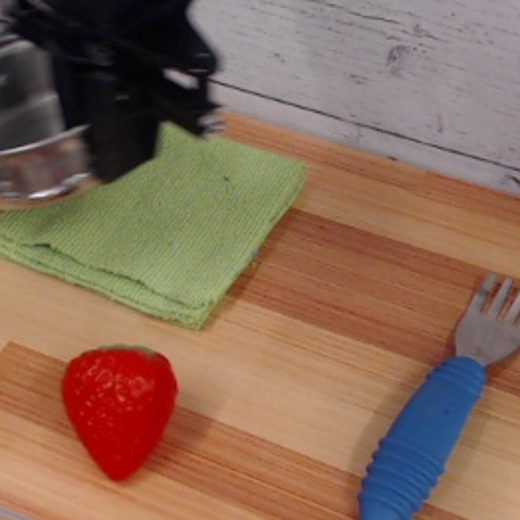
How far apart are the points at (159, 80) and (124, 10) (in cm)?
2.7
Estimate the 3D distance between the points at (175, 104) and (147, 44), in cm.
2.2
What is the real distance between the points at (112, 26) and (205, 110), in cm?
4.2
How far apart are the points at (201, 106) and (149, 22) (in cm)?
3.4
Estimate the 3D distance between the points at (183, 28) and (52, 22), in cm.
6.3
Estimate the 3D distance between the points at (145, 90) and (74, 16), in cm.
3.5
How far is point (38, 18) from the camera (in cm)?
44.6
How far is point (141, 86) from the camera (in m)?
0.416
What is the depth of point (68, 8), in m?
0.414
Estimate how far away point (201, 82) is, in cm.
39.9
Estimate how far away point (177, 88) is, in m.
0.413
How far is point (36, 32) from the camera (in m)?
0.448
